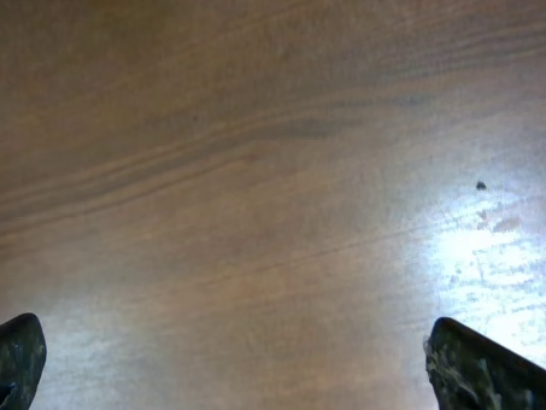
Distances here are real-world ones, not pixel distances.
### I'm wondering how far pixel (x=400, y=25) is from pixel (x=517, y=338). No need to be exact. Don't use digits.
twenty-two centimetres

### Checking: how far is pixel (x=447, y=68) from my camera right now? No need to be exact. Don't use digits.
twenty-one centimetres

### Along the viewing direction, how far away is pixel (x=517, y=338)? No need to be exact. Don't use digits.
twenty-eight centimetres

### Camera distance of pixel (x=500, y=198)? No need to be exact. Don't use digits.
twenty-four centimetres

### Pixel (x=407, y=78) is how far from pixel (x=207, y=169)? No need to be exact. Don't use digits.
twelve centimetres

### Compare the depth of pixel (x=207, y=169) and pixel (x=292, y=309). Which is farther?
pixel (x=292, y=309)

